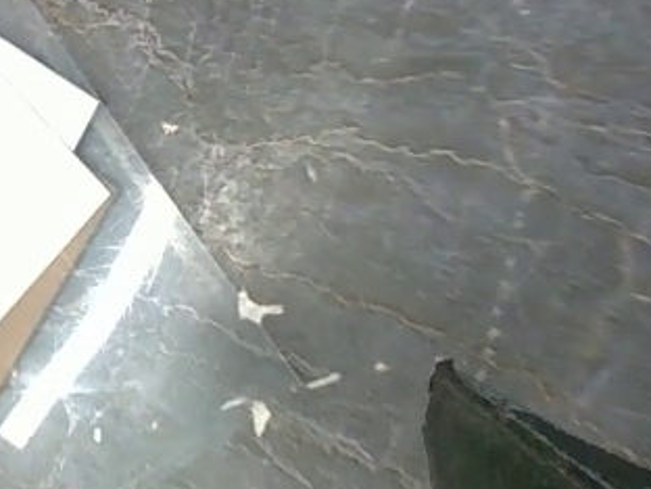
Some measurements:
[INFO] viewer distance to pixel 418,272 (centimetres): 19.8
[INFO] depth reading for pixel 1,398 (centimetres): 22.0
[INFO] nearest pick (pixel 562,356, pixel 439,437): pixel 439,437
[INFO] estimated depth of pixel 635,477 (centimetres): 10.2
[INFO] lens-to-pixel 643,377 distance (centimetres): 19.0
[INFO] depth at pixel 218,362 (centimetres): 20.8
